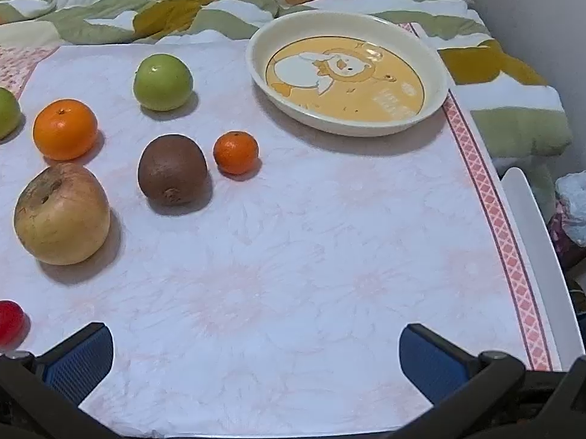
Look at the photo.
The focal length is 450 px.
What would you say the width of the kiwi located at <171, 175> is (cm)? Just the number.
5.3
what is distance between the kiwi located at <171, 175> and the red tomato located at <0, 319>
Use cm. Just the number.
16.3
